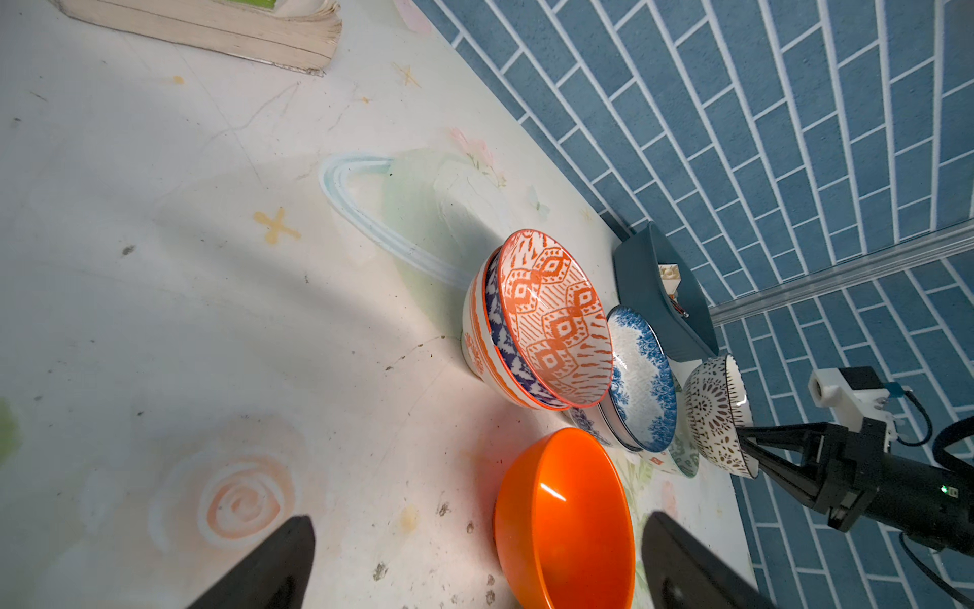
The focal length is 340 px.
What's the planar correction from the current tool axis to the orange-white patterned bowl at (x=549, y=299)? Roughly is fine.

right 6cm; down 2cm

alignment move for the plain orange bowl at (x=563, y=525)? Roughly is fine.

right 7cm; down 15cm

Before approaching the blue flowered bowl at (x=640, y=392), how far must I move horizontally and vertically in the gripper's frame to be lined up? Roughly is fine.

right 16cm; down 11cm

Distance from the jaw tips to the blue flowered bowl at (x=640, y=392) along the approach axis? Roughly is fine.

approx. 20cm

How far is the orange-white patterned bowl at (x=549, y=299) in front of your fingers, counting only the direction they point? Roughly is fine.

approx. 20cm

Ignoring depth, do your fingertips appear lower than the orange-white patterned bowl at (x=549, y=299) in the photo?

yes

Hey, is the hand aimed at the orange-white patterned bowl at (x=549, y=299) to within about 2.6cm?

no

